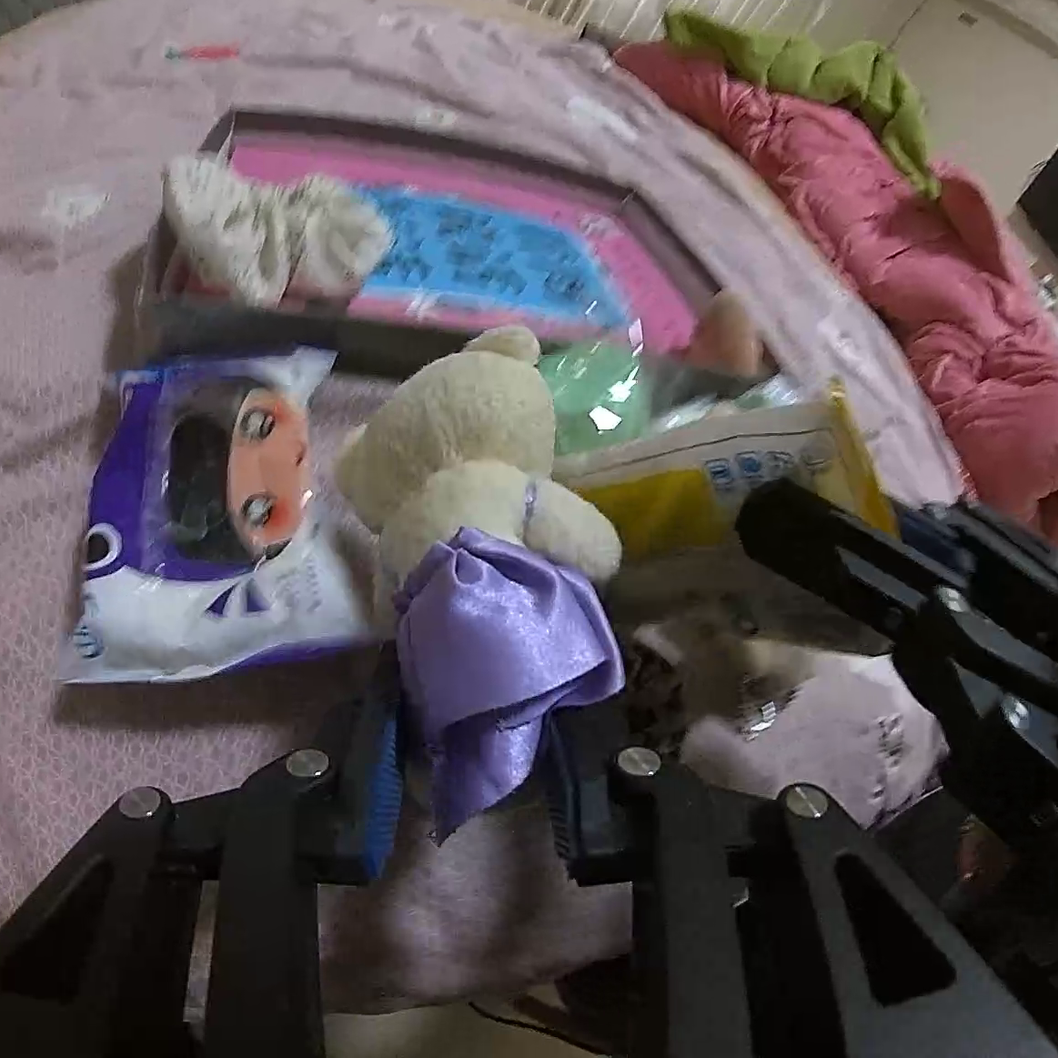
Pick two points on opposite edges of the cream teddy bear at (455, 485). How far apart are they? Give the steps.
Real size: about 4.7 cm
Edges: (358, 517), (555, 453)
Size in pixels = sqrt((555 - 358)^2 + (517 - 453)^2) = 207 px
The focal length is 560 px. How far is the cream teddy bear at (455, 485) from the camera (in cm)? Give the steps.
Depth = focal length * real size / size in pixels = 560 * 4.7 / 207 = 12.7 cm
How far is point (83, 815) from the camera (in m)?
0.10
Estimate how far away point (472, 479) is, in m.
0.11
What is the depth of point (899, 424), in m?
0.39
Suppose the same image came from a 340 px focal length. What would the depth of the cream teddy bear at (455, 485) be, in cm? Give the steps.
Depth = focal length * real size / size in pixels = 340 * 4.7 / 207 = 7.7 cm
